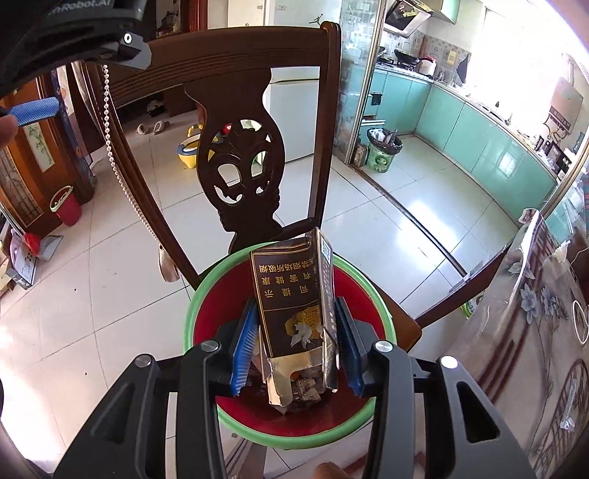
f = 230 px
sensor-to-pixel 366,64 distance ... 1.00 m
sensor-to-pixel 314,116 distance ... 1.34 m
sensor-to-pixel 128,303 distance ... 0.86 m
